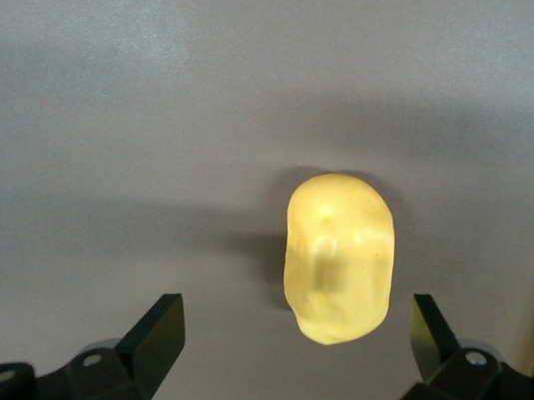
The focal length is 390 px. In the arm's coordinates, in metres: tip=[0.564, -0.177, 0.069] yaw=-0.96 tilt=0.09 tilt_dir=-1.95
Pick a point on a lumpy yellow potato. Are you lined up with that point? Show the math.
Lumpy yellow potato: pixel (340, 241)
Where the gripper would land: (298, 299)
Offset right in the image: about 0.020 m
Offset up in the image: about 0.030 m
Image right, in the arm's axes = (cos(yaw), sin(yaw)) = (cos(-0.96), sin(-0.96)) = (0.574, -0.819)
Image up, in the arm's axes = (-sin(yaw), cos(yaw)) = (0.819, 0.574)
Move = offset right * image right + offset up * image up = 0.020 * (0.574, -0.819) + 0.030 * (0.819, 0.574) = (0.036, 0.001) m
Goal = tip + move = (0.564, -0.177) + (0.036, 0.001) = (0.600, -0.176) m
Length of the move = sqrt(0.036^2 + 0.001^2) = 0.036 m
Lined up (within 0.02 m)? 0.036 >= 0.02, so no
